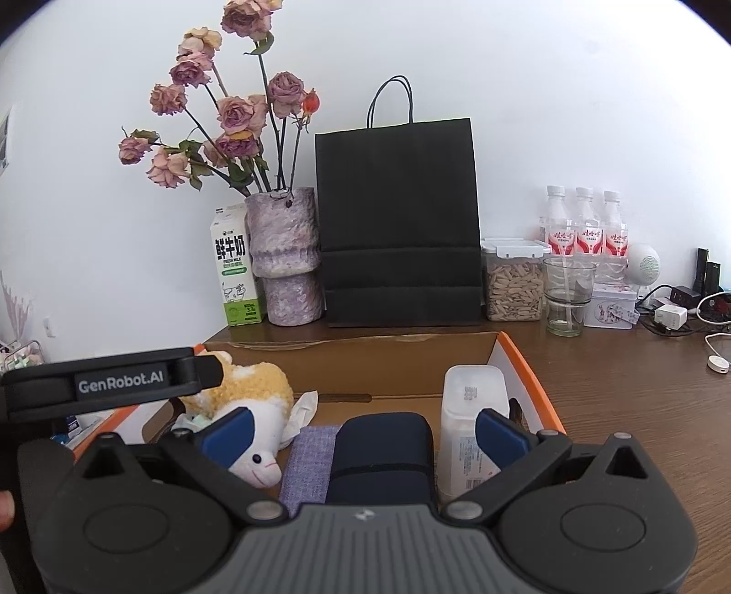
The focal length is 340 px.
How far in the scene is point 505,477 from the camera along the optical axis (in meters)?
0.07

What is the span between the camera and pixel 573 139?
1.533 feet

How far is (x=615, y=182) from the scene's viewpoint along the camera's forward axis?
474mm

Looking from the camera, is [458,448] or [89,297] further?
[89,297]

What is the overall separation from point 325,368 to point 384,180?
1.012ft

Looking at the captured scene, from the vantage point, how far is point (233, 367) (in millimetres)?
271

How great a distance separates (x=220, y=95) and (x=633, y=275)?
0.91 metres

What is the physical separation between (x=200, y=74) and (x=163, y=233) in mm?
472

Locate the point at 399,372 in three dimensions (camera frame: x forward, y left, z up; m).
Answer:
(0.340, -0.033, -0.042)

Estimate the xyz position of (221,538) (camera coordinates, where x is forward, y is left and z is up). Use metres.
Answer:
(0.045, 0.024, -0.035)

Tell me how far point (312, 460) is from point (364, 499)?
0.09 meters

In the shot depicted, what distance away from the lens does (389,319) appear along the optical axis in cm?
55.0

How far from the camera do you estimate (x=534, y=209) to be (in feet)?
1.76

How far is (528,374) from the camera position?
231 mm

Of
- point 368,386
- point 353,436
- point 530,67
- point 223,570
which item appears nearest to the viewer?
point 223,570

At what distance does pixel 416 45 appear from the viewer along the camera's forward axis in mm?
460

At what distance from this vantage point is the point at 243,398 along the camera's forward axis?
0.24 meters

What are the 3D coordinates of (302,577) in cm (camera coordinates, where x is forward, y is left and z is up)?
(3.9, 0.9, -3.6)

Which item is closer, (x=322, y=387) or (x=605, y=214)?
(x=322, y=387)

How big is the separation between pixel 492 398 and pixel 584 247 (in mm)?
469

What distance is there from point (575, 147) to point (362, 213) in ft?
1.40

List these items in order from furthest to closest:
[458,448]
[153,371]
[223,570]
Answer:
[458,448] → [153,371] → [223,570]

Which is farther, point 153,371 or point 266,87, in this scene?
point 266,87
